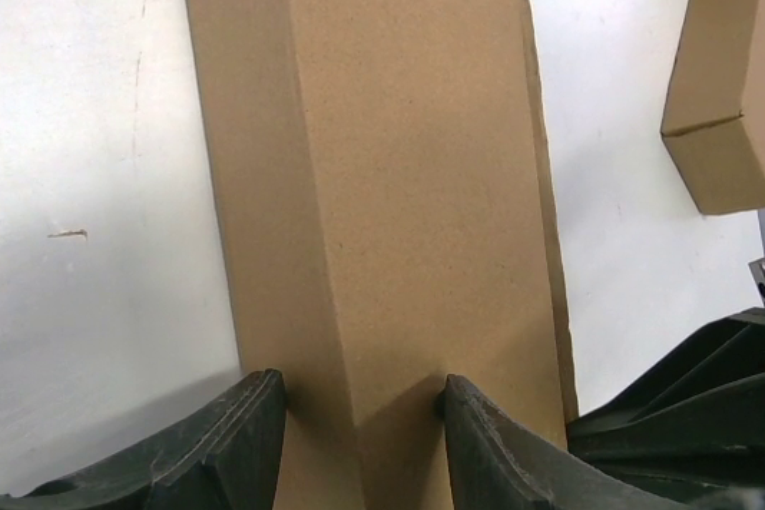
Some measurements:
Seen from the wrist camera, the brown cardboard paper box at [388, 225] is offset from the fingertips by 0.006 metres to the right.
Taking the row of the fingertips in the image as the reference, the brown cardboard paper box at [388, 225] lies above it.
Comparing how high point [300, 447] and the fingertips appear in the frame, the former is lower.
